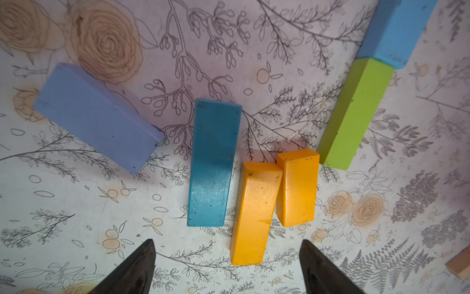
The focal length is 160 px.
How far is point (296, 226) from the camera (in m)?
0.163
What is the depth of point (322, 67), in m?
0.116
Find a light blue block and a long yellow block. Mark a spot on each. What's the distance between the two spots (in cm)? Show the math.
Light blue block: at (397, 26), depth ~ 10.2 cm
Long yellow block: at (262, 176), depth ~ 12.0 cm
Offset across the image ~ 12.1 cm
Depth offset = 12.0 - 10.2 = 1.8 cm
Straight-line distance = sqrt(offset across the image**2 + depth offset**2) = sqrt(12.1**2 + 1.8**2) = 12.2 cm
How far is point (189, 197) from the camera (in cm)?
11.8
